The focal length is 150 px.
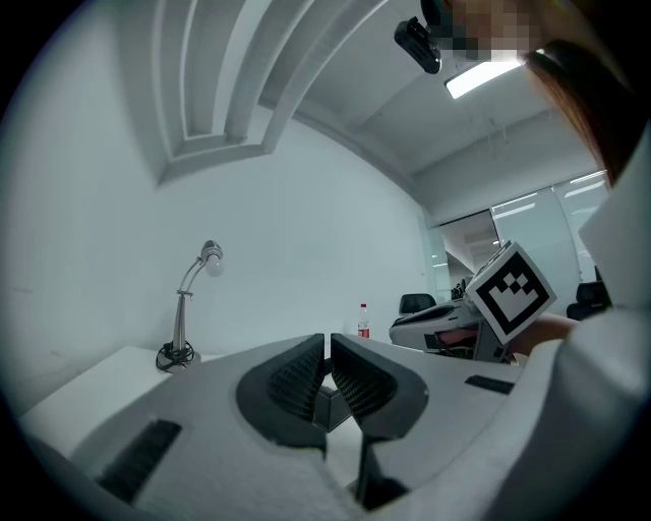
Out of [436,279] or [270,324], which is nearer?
[270,324]

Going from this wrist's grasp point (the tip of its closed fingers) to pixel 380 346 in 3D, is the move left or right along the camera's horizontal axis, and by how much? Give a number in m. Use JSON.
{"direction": "right", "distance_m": 0.023}

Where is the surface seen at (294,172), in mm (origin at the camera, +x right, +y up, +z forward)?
(-210, 563, 899)

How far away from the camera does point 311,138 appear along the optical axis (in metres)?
1.057

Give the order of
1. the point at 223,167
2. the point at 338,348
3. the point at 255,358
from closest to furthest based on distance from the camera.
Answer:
the point at 255,358 → the point at 338,348 → the point at 223,167

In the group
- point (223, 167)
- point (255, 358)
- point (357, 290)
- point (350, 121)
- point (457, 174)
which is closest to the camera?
point (255, 358)

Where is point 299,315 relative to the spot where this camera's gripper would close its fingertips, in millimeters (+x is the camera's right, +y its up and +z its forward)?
(-148, -232, 636)

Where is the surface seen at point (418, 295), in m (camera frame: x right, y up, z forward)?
(0.869, -0.341, 1.316)

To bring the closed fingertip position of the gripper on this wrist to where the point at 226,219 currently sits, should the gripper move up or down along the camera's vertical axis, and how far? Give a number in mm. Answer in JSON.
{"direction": "up", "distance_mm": 244}

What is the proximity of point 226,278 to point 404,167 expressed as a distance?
3132mm

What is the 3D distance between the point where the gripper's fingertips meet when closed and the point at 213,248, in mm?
405

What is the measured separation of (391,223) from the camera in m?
1.411

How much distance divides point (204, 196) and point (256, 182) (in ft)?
0.925

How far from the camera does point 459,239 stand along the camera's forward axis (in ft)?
12.624

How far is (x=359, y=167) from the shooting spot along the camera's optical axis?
1.330m

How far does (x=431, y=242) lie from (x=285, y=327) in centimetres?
219.5

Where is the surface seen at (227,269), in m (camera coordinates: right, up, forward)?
(-0.438, -0.041, 0.605)

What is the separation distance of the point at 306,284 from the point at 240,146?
2.988 feet

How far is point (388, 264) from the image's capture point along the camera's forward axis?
4.102ft

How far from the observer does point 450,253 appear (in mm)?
3210

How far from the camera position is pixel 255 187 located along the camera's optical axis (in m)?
0.741

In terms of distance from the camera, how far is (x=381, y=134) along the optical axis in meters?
1.928

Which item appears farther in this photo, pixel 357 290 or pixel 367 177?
pixel 367 177

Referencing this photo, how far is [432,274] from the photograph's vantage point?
179.7cm

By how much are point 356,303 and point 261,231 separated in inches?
28.12

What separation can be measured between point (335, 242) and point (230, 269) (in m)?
0.614

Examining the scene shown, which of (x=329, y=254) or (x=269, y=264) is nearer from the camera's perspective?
(x=269, y=264)
